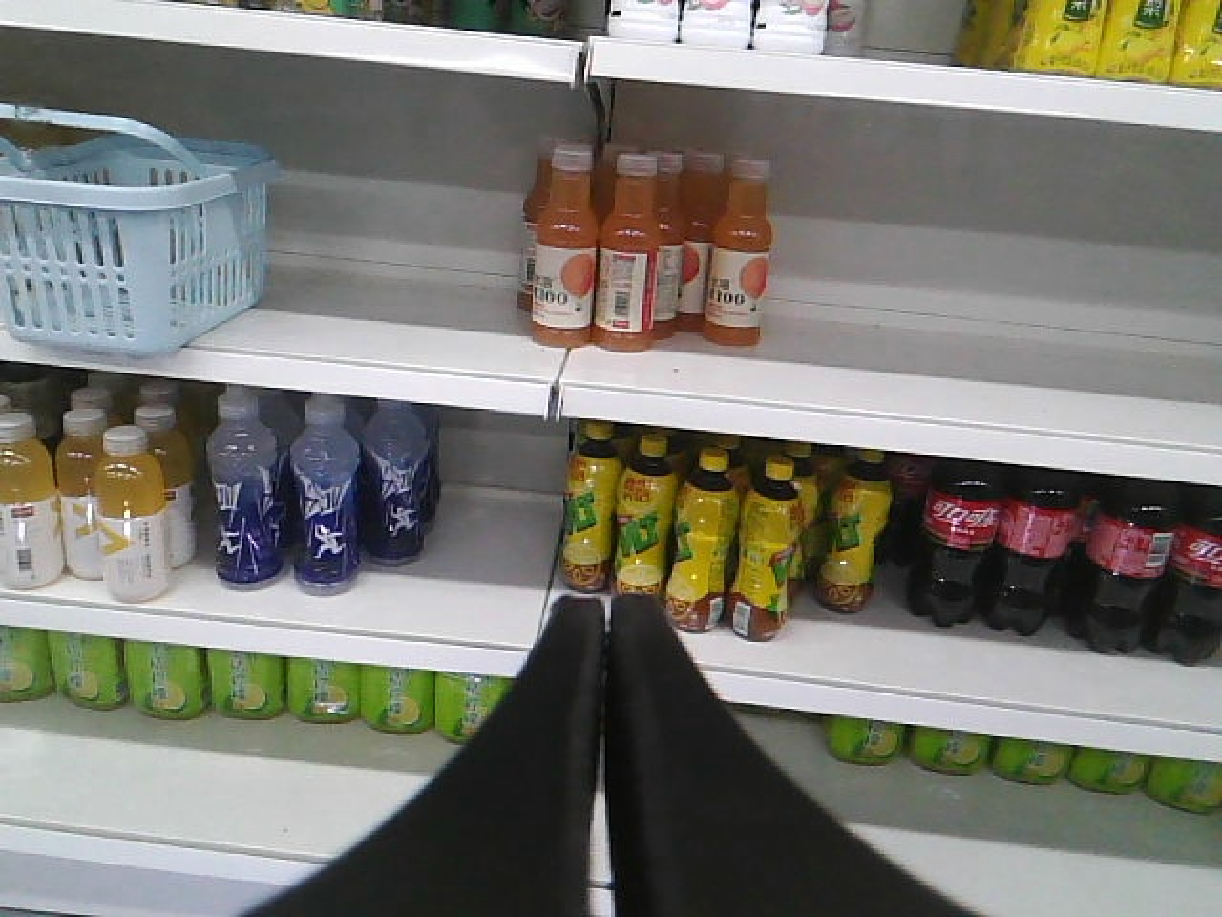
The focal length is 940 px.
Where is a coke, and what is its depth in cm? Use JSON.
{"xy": [961, 520], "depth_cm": 104.6}
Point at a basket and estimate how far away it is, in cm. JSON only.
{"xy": [134, 230], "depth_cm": 79.1}
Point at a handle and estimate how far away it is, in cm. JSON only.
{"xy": [58, 115], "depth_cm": 76.8}
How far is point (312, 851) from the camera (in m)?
1.046
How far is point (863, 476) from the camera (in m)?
1.053
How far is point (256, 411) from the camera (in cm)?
100.6
